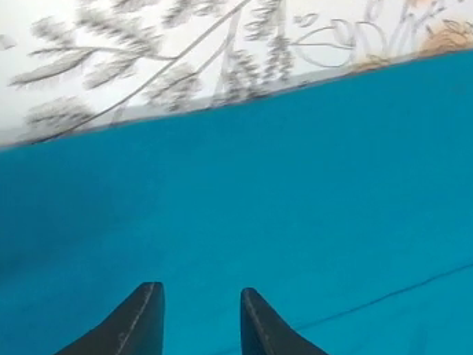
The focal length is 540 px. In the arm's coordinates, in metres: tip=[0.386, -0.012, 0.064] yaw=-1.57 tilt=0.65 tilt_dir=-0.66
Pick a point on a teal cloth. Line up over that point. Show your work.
Teal cloth: pixel (440, 213)
Going straight down, the gripper lands at: (139, 235)
Gap right in the picture ≈ 0.144 m
Gap up in the picture ≈ -0.012 m (measured parallel to the ground, though from here the point appears above the landing spot)
Picture right, in the arm's axes = (cos(yaw), sin(yaw)) = (cos(-1.57), sin(-1.57)) = (0.001, -1.000)
Picture up, in the arm's axes = (-sin(yaw), cos(yaw)) = (1.000, 0.001)
Move = gap right × picture right + gap up × picture up = 0.144 × (0.001, -1.000) + (-0.012) × (1.000, 0.001) = (-0.012, -0.144) m
Goal = tip + move = (0.386, -0.012) + (-0.012, -0.144) = (0.374, -0.156) m
Distance to move = √((-0.012)² + (-0.144)²) = 0.144 m
Lined up to begin with (within 0.02 m)? 0.144 ≥ 0.02, so no
